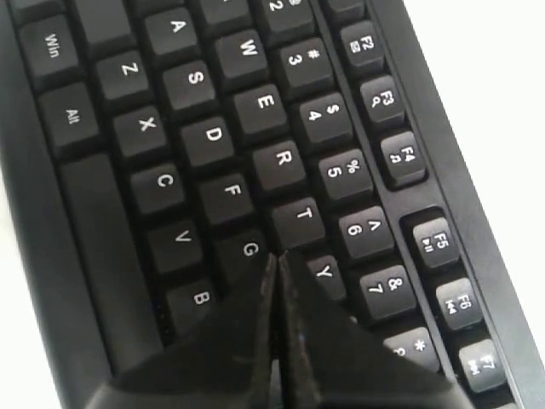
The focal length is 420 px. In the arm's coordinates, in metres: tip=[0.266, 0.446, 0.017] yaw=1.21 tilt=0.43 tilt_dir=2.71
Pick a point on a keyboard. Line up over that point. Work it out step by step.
Keyboard: pixel (212, 135)
Where the gripper would land: (275, 300)
Gap right in the picture ≈ -0.021 m
Gap up in the picture ≈ 0.050 m
Picture right, in the arm's axes = (cos(yaw), sin(yaw)) = (cos(1.21), sin(1.21)) = (0.353, 0.936)
Picture up, in the arm's axes = (-sin(yaw), cos(yaw)) = (-0.936, 0.353)
Move = gap right · picture right + gap up · picture up = -0.021 · (0.353, 0.936) + 0.050 · (-0.936, 0.353) = (-0.054, -0.002) m
Goal = tip + move = (0.266, 0.446) + (-0.054, -0.002) = (0.212, 0.444) m
Length of the move = √((-0.054)² + (-0.002)²) = 0.054 m
Lined up to begin with (within 0.02 m)? 0.054 ≥ 0.02, so no
